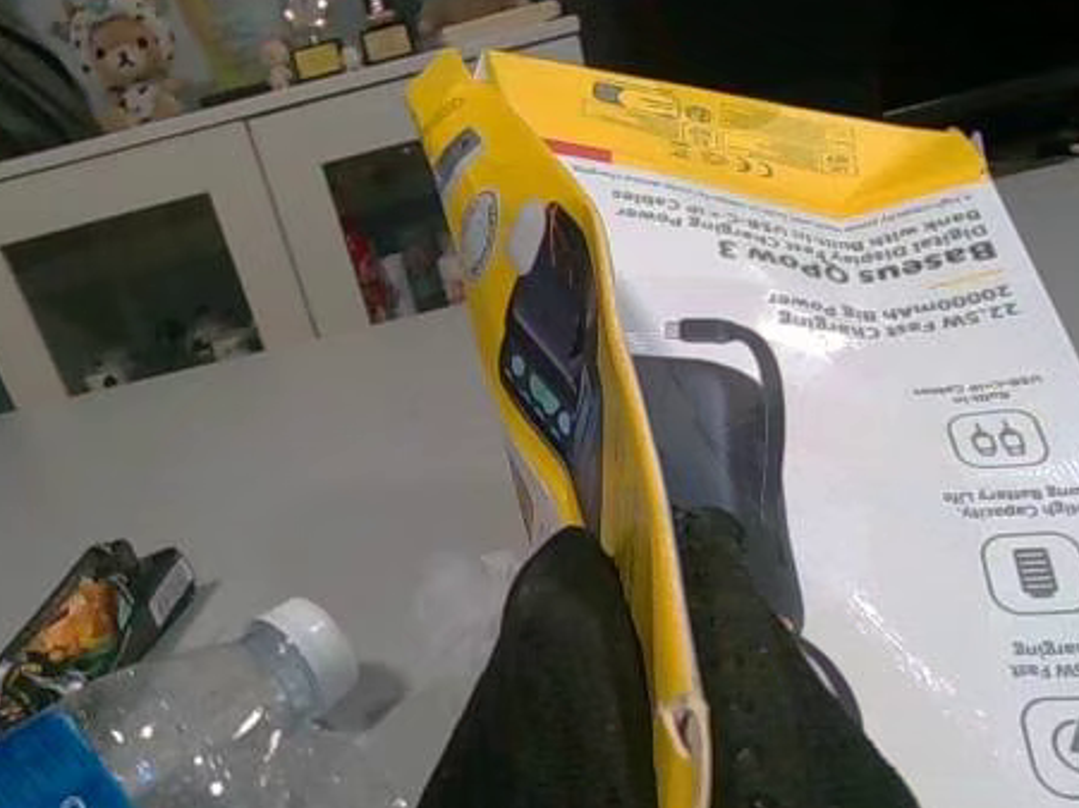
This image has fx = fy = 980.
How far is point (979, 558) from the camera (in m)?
0.123
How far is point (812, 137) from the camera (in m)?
0.183
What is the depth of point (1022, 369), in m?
0.144
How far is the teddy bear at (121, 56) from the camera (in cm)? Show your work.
Real size ≈ 12.0 cm
Opposite edges: (81, 68), (173, 42)
Size in pixels = √((173 - 81)² + (68 - 42)²) = 96 px
Distance from the camera = focal length · real size / size in pixels = 980 · 12.0 / 96 = 122.5 cm
